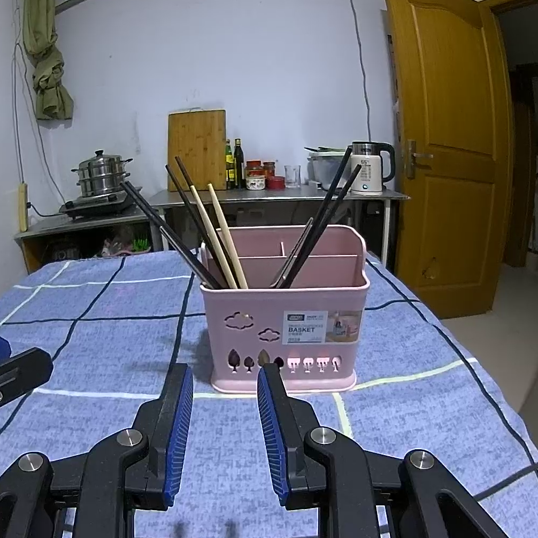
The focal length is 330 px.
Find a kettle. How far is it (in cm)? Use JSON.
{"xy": [368, 183], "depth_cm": 125.2}
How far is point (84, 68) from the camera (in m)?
1.444
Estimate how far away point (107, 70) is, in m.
1.458
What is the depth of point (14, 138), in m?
1.260
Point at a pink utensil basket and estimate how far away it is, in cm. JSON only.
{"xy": [309, 325], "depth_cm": 27.5}
